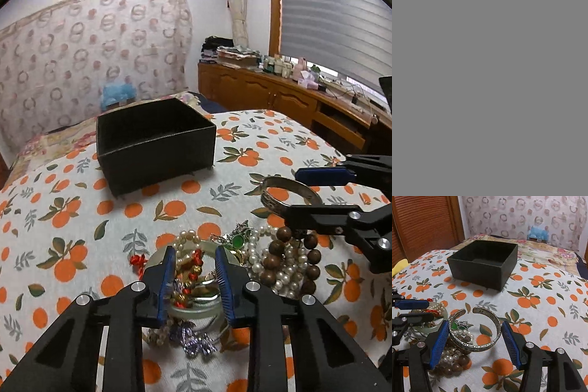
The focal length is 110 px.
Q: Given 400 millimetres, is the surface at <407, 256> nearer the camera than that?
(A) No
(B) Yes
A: A
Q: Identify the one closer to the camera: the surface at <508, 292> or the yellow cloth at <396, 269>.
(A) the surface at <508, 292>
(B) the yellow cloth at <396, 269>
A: A
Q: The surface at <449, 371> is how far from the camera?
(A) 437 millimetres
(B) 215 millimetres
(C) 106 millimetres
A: C
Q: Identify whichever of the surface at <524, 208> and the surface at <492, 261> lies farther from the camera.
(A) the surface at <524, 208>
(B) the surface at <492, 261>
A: A
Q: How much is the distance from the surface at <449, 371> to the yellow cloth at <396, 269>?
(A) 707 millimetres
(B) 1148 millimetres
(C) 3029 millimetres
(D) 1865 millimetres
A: A
